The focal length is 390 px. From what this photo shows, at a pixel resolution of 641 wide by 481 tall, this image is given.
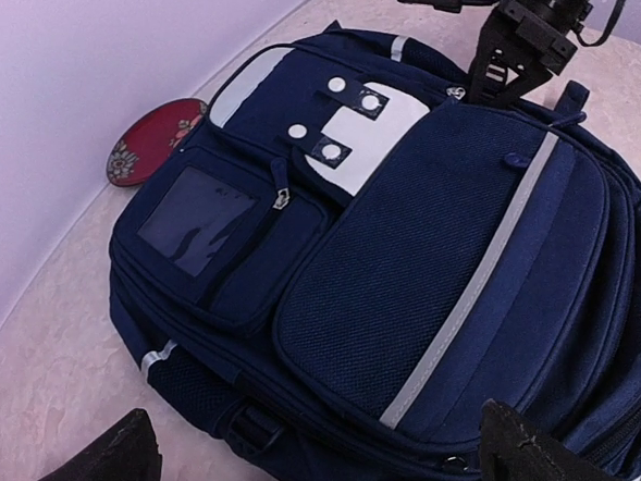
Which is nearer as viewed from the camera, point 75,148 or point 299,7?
point 75,148

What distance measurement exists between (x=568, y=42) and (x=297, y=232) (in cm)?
23.8

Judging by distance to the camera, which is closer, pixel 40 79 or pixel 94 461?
pixel 94 461

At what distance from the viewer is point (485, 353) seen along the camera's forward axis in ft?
0.587

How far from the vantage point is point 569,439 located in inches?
6.07

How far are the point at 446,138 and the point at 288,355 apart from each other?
0.184 meters

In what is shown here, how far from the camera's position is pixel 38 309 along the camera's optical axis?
373mm

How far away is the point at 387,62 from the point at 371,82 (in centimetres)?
3.5

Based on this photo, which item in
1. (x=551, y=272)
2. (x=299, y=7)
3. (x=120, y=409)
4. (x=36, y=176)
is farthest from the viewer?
(x=299, y=7)

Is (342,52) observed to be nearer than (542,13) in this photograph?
No

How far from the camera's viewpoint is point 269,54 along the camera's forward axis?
1.169 feet

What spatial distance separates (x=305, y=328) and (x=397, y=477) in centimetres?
9.8

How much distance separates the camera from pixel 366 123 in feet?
0.991

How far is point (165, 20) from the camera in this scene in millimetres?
467

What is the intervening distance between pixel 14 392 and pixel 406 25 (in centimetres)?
70.0

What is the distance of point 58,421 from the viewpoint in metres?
0.284

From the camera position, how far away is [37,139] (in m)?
0.384

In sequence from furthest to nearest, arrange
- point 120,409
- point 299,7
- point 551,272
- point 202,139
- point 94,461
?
point 299,7 > point 202,139 > point 120,409 > point 551,272 > point 94,461

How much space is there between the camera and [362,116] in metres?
0.305

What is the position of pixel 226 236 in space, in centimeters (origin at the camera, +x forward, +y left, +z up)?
(27.9, 6.9, 0.3)

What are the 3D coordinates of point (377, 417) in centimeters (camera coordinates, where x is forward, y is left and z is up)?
(17.6, -2.8, -8.8)

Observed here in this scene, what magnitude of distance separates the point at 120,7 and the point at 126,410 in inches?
19.21

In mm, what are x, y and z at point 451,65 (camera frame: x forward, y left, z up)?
(321, -123, 163)
